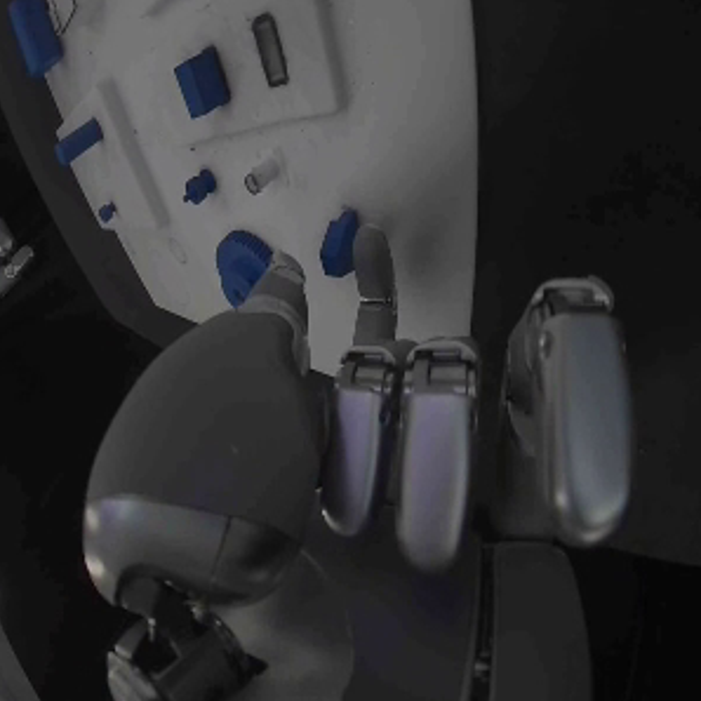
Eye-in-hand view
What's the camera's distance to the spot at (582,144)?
8.7cm

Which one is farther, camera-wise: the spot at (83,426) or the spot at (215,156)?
the spot at (83,426)

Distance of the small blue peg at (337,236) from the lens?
13.1cm

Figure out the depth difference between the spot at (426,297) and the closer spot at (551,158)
5.5cm

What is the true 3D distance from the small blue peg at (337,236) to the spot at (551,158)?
8.9cm

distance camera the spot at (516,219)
11.5cm

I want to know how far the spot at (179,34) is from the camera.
10.2cm

